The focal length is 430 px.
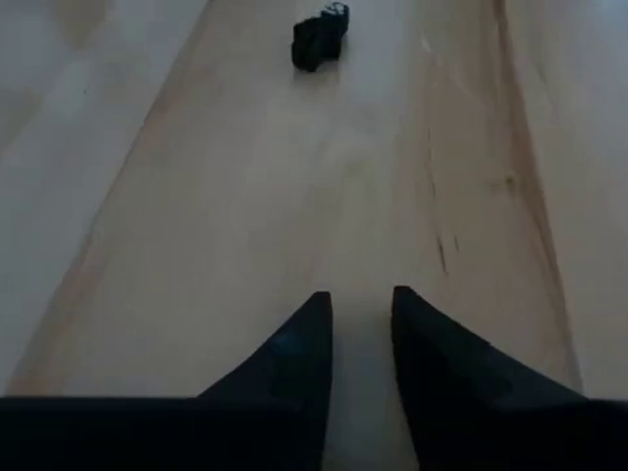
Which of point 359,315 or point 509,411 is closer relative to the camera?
point 509,411

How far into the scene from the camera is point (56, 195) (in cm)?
12.7

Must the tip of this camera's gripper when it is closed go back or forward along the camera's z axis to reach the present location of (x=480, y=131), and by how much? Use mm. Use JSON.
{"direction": "forward", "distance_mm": 24}

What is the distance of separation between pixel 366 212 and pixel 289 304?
34 mm

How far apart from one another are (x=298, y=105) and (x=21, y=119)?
0.310ft

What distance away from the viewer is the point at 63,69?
0.157 m

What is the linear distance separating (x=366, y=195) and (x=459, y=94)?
5.3 centimetres

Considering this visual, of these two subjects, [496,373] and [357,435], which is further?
[357,435]

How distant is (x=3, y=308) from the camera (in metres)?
0.108

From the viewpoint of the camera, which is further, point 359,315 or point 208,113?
point 208,113

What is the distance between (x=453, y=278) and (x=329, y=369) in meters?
0.040

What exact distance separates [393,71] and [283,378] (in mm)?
121

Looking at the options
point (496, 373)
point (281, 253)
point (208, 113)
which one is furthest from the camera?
point (208, 113)

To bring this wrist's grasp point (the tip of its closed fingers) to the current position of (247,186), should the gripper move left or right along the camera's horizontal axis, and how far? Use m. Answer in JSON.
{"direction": "left", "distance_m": 0.030}

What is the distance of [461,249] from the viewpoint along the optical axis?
111 millimetres

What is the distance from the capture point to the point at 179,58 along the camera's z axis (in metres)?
0.158

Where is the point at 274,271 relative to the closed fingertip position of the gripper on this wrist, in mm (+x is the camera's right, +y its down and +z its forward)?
(-21, -10, 2)

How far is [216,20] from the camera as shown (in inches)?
6.70

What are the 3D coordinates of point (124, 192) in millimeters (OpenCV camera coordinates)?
(-56, -13, 126)

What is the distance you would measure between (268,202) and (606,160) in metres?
0.100

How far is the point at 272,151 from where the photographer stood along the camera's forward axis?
0.132 m

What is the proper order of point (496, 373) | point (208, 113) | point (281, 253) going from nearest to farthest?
point (496, 373) < point (281, 253) < point (208, 113)

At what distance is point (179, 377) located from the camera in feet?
0.321

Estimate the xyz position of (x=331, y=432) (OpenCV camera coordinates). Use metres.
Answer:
(0.004, 0.042, 0.090)

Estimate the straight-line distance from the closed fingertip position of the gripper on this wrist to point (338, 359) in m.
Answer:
0.015

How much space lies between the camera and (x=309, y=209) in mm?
120

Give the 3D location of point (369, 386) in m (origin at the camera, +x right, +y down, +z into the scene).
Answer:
(0.012, 0.034, 0.095)
